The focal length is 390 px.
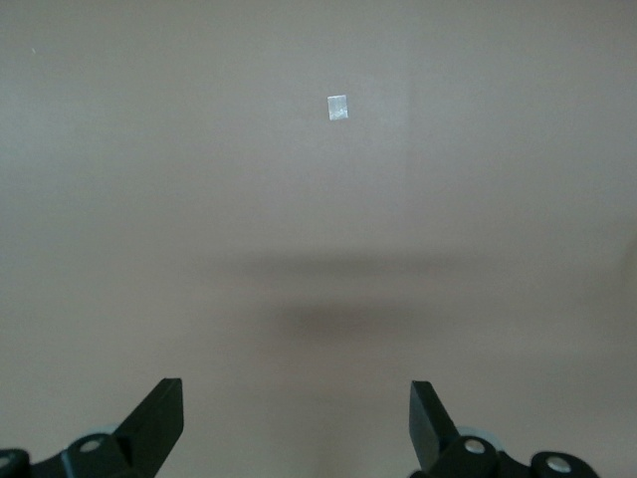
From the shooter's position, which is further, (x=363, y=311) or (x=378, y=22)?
(x=363, y=311)

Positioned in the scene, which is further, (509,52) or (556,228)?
(556,228)

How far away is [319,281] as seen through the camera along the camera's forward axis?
0.549m

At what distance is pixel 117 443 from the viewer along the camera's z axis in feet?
0.368

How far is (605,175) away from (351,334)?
394 millimetres

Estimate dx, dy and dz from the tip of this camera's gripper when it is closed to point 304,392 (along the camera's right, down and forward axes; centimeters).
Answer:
(-1.6, 16.5, 42.0)

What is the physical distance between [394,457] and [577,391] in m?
0.283

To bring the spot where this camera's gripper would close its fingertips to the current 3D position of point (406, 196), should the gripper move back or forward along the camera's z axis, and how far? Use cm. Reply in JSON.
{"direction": "forward", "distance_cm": 35.3}

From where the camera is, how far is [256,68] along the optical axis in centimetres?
50.3

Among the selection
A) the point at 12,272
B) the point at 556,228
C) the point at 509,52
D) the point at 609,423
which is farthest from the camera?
the point at 12,272

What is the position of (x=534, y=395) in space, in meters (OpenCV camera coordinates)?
(0.309, 0.221, 0.553)

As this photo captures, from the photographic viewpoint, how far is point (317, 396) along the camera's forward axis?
58.3 centimetres

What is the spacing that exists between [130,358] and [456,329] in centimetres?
49.5

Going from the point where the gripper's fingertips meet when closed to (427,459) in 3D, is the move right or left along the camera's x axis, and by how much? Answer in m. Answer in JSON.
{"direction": "right", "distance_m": 0.045}

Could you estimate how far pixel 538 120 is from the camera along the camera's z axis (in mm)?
486

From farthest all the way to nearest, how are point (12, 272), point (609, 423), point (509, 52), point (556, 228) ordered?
1. point (12, 272)
2. point (609, 423)
3. point (556, 228)
4. point (509, 52)

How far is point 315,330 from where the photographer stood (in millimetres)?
564

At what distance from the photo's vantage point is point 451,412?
1.867ft

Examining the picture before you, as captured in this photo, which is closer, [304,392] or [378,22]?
[378,22]

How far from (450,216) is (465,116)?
0.427 ft

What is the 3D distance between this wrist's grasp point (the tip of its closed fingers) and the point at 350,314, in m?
0.396

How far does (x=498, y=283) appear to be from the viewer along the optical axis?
1.732 ft

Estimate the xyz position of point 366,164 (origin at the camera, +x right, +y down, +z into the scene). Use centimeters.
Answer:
(6.0, -10.4, 51.4)

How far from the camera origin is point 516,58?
475 millimetres

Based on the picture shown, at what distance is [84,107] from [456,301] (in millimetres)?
586

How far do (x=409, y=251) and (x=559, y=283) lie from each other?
0.208 m

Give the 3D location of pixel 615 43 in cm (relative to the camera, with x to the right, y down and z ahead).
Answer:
(35.5, -24.1, 46.3)
